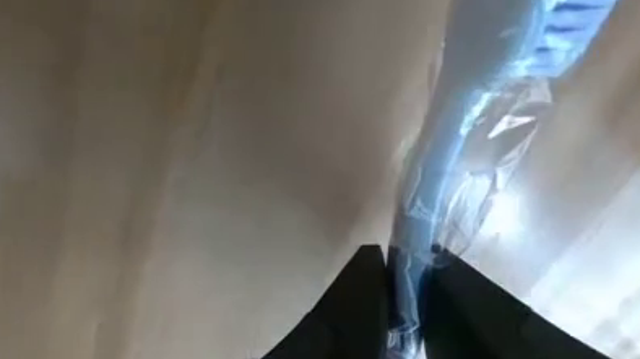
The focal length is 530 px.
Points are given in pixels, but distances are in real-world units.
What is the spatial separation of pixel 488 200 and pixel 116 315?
0.085 m

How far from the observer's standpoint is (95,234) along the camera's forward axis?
9.2 centimetres

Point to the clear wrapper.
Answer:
[434, 233]

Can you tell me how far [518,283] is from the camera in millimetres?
158

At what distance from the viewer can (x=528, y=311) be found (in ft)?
0.239

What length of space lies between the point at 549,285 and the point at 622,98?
0.077 m

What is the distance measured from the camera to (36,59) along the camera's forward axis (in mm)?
68

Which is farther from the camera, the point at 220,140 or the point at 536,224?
the point at 536,224

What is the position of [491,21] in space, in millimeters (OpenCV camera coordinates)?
(28, -26, 84)

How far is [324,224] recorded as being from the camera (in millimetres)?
110

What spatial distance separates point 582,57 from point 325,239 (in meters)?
0.063

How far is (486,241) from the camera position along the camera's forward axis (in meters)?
0.135

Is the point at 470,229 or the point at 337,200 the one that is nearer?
the point at 337,200

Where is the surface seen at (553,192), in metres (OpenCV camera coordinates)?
(0.060, 0.003, 0.130)

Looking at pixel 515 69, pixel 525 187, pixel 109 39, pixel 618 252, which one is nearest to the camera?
pixel 109 39

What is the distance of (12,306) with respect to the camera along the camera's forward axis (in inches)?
3.83

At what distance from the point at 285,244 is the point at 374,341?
47 millimetres

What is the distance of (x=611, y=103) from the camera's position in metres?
0.112
